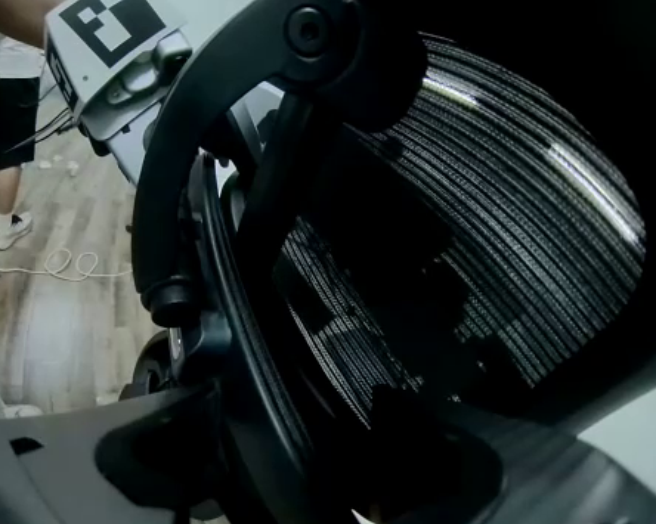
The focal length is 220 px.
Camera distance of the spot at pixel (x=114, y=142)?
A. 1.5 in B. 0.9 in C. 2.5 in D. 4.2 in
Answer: D
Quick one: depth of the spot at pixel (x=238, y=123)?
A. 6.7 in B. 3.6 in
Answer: A
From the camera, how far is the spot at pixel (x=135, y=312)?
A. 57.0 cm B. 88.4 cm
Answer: B
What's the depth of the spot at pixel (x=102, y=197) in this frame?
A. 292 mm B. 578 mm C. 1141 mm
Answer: C
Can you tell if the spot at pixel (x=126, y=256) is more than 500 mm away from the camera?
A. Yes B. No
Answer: A
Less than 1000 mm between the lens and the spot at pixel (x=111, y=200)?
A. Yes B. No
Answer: B
